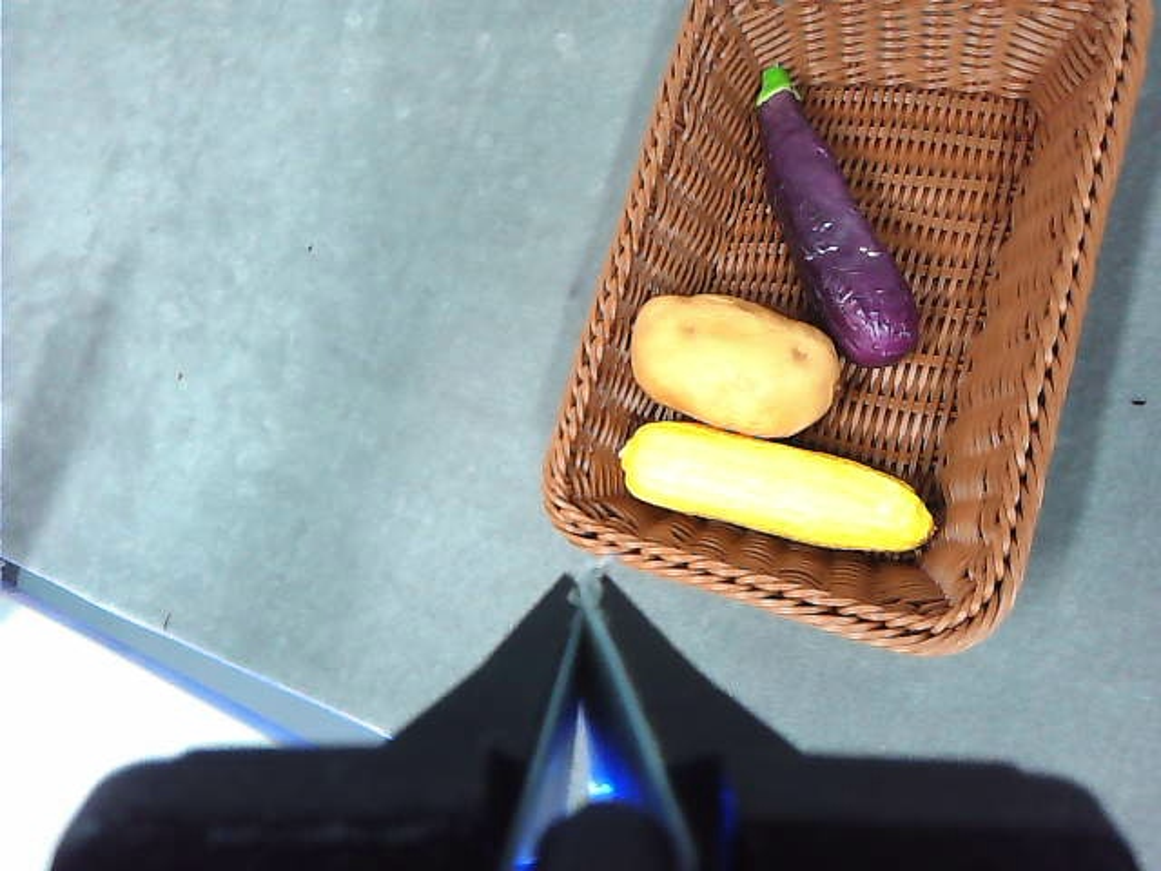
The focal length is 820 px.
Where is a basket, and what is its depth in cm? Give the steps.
Pixel: (1016, 345)
Endpoints: (618, 229), (1078, 339)
Span in pixels = sqrt((1078 - 618)^2 + (339 - 229)^2) = 473 px
True span: about 18.8 cm
Distance = focal length * true span / span in pixels = 820 * 18.8 / 473 = 32.6 cm
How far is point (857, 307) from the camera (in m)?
0.345
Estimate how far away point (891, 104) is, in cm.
40.5
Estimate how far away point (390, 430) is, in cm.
47.1
